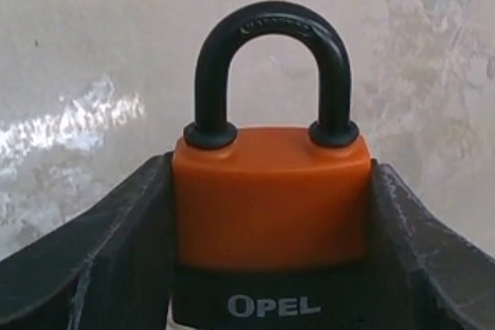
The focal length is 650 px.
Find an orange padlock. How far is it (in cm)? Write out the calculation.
Pixel: (269, 197)
Edge pixels: (271, 2), (271, 329)
Span in the image = 329 - 2 = 327 px
True span ≈ 6.9 cm
Distance = focal length * true span / span in the image = 650 * 6.9 / 327 = 13.7 cm
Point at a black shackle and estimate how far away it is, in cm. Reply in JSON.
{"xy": [260, 19], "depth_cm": 12.9}
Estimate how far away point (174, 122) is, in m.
0.34
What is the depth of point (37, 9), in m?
0.31
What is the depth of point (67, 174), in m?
0.30
